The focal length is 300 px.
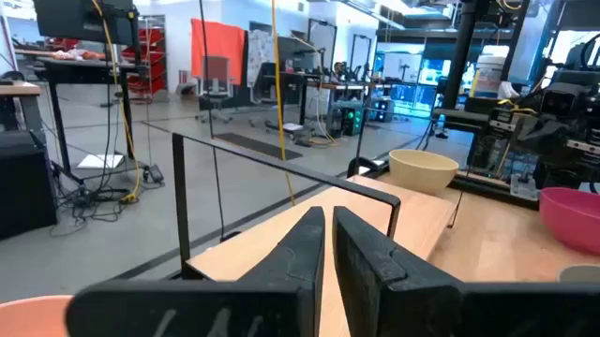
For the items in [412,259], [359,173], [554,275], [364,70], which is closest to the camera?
[412,259]

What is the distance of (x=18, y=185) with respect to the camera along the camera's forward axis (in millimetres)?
1686

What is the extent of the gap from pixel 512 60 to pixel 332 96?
362.9cm

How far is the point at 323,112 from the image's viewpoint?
479.6cm

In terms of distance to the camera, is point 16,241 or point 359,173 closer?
point 359,173

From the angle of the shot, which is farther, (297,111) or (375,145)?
(297,111)

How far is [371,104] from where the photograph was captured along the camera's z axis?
15.894 ft

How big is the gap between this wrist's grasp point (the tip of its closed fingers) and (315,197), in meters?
0.379

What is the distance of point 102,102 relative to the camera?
14.008 ft

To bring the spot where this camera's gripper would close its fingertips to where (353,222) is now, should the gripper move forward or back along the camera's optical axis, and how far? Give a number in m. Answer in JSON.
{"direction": "back", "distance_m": 0.019}

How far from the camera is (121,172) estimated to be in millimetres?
2578

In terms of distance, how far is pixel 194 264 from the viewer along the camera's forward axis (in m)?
0.298

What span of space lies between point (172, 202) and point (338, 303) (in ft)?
7.490

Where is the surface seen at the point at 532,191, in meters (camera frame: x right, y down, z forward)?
(0.525, 0.046, 0.686)

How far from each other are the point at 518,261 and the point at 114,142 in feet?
11.598

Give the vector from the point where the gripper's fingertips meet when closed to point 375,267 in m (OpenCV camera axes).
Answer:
(0.005, 0.001, -0.045)

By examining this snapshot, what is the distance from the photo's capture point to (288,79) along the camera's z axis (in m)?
4.392

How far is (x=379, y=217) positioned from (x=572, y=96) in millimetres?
375

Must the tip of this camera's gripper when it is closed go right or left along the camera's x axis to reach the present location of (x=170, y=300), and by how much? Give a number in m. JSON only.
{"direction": "left", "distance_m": 0.025}

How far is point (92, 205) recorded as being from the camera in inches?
84.11

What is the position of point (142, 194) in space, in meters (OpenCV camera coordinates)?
(-1.258, 0.179, 2.370)

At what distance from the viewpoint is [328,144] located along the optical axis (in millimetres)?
4259

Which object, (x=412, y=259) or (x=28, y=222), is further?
(x=28, y=222)

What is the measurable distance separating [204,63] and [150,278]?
10.173 feet

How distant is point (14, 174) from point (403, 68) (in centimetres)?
458.4

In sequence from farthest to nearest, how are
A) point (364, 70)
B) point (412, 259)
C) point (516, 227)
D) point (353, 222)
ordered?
point (364, 70) > point (516, 227) > point (353, 222) > point (412, 259)

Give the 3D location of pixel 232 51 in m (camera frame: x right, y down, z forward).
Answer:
(-0.969, -1.645, 4.164)
